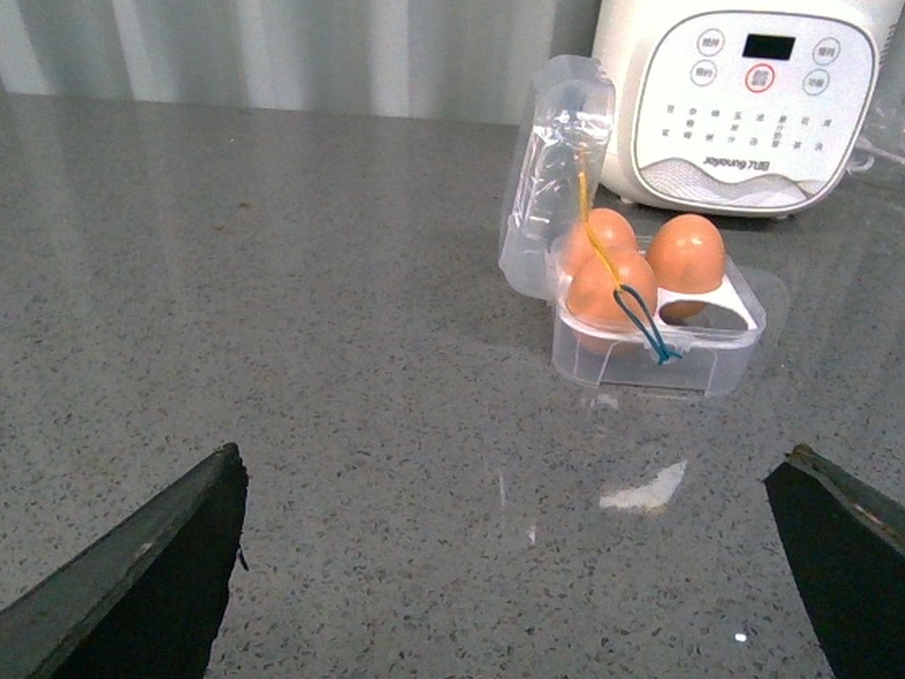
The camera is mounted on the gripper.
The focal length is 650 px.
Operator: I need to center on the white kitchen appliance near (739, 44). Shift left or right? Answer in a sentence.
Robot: Aligning the TCP with the white kitchen appliance near (739, 44) requires a shift to the right.
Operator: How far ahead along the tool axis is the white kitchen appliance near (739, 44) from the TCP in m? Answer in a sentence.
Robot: Looking down the gripper's axis, the fingertips are behind the white kitchen appliance near (739, 44) by 0.395 m.
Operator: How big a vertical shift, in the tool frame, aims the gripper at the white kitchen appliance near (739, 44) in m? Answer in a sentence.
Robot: Seen from the wrist camera, the white kitchen appliance near (739, 44) sits off the gripper axis vertically, at 0.022 m up.
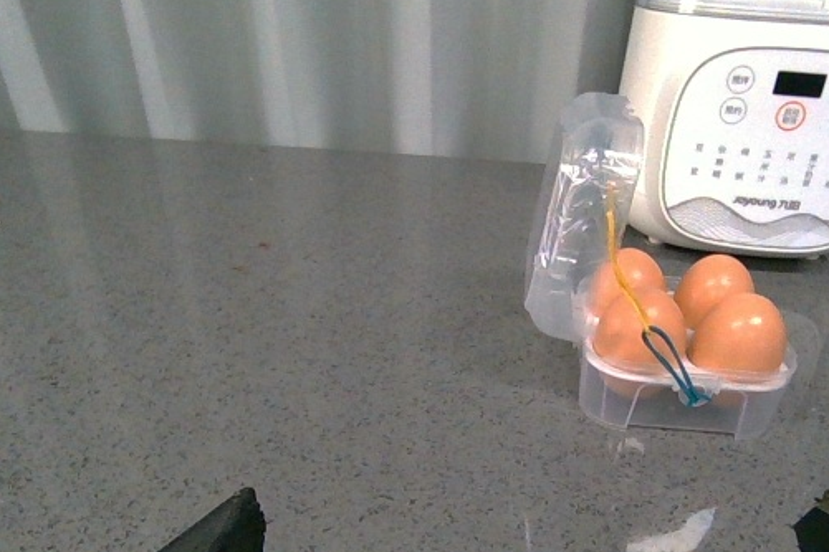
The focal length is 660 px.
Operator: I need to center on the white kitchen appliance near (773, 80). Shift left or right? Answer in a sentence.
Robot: Aligning the TCP with the white kitchen appliance near (773, 80) requires a shift to the right.
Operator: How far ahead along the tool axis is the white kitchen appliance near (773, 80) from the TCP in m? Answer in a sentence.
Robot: Looking down the gripper's axis, the fingertips are behind the white kitchen appliance near (773, 80) by 0.396 m.
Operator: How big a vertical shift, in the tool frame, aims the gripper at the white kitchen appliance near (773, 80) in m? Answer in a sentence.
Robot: Seen from the wrist camera, the white kitchen appliance near (773, 80) sits off the gripper axis vertically, at 0.022 m up.
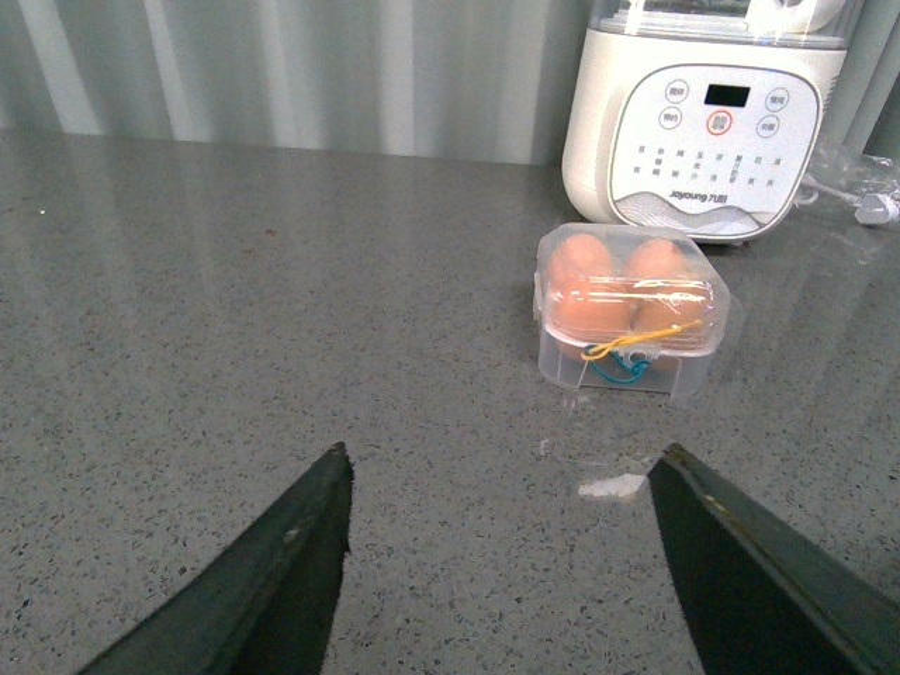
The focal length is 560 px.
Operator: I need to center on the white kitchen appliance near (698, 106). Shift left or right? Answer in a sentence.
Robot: Aligning the TCP with the white kitchen appliance near (698, 106) requires a shift to the right.
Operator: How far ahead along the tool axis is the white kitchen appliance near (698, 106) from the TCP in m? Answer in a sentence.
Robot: Looking down the gripper's axis, the fingertips are behind the white kitchen appliance near (698, 106) by 0.396 m.
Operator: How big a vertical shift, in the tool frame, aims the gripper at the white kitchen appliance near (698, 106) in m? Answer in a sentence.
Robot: Seen from the wrist camera, the white kitchen appliance near (698, 106) sits off the gripper axis vertically, at 0.014 m up.
